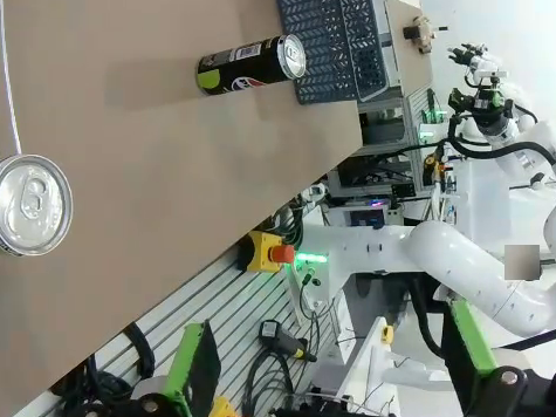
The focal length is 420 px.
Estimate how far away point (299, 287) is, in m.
1.020
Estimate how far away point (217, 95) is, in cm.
57.5
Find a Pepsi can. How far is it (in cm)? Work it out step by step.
Location: (251, 65)
Endpoints: (246, 44), (254, 87)
Span in the image = √((254 - 246)² + (87 - 44)²) = 44 px
Real span ≈ 5.6 cm
Distance = focal length · real span / span in the image = 420 · 5.6 / 44 = 53.5 cm
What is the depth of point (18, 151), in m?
0.305
